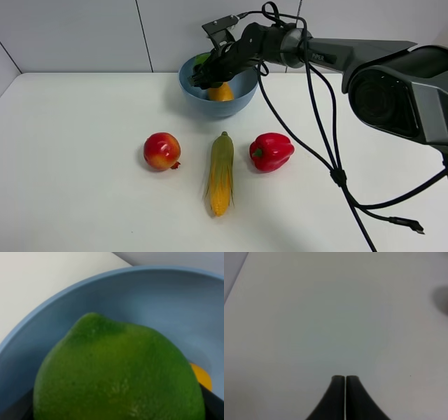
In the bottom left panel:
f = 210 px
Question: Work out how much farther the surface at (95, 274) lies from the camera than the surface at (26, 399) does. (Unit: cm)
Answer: 13.8 cm farther.

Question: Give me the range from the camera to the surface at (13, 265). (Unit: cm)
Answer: The surface at (13, 265) sits about 26.2 cm away.

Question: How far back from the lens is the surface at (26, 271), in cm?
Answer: About 25.8 cm.

